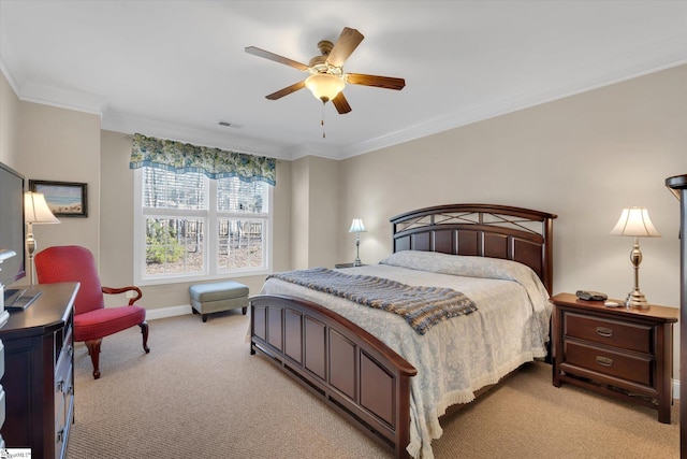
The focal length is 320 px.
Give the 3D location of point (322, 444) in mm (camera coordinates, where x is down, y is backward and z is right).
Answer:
(1292, -1915, -126)

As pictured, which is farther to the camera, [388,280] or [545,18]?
[388,280]

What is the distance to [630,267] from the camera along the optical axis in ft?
8.57

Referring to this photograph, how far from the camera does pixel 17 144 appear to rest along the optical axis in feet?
10.1

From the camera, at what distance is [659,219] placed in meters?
2.48

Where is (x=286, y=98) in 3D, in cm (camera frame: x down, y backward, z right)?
(-142, -345, -62)

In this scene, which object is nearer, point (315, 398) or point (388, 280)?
point (315, 398)

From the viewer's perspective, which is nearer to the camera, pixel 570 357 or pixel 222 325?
pixel 570 357

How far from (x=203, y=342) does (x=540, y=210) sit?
12.6 feet

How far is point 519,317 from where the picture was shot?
2580 mm

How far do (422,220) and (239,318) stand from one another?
2.87 metres

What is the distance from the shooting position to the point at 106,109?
12.2 ft

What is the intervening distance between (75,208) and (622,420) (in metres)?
5.13

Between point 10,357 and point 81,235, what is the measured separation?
2811 mm

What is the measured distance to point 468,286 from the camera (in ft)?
8.49

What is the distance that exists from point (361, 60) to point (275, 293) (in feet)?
7.11

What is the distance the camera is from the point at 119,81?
3.05 metres

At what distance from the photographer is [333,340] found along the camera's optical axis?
7.25 feet

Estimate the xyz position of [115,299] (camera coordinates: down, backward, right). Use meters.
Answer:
(0.90, -4.10, -2.94)

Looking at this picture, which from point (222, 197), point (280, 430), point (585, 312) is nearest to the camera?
point (280, 430)

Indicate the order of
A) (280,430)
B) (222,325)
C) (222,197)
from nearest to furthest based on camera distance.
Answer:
(280,430) → (222,325) → (222,197)

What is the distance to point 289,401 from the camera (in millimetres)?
2381

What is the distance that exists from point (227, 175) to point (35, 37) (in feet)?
8.71
